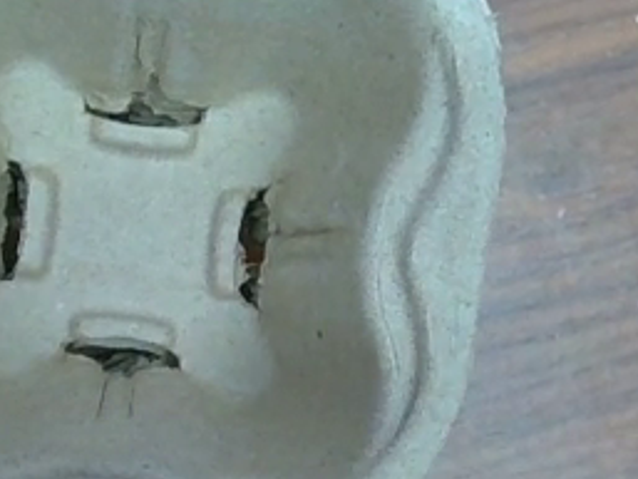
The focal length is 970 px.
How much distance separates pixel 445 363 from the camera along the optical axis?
14.4 cm

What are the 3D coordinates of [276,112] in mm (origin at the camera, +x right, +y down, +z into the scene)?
(-8, -21, 170)

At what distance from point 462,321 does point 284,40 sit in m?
0.05

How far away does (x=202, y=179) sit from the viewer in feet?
0.58

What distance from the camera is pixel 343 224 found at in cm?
15.3

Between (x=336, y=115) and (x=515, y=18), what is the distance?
0.279ft

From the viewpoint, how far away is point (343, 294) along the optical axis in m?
0.15

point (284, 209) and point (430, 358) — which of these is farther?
point (284, 209)

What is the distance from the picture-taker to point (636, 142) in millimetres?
236

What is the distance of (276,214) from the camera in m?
0.17

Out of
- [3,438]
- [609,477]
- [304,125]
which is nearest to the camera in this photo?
[3,438]

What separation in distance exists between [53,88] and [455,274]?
0.08 m

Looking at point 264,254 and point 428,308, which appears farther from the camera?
point 264,254

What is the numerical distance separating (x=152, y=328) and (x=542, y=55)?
0.370 feet

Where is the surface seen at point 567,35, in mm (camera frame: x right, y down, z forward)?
(53, -43, 234)

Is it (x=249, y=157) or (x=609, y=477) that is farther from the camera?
(x=609, y=477)

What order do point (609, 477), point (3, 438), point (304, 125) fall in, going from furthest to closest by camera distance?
point (609, 477), point (304, 125), point (3, 438)

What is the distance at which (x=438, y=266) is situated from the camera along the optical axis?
145mm

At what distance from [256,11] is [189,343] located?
57mm

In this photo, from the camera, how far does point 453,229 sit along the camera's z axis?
0.15m

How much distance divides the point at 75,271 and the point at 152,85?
35 mm

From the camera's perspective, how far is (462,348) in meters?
0.14

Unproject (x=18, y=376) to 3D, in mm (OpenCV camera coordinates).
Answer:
(-51, 23, 160)
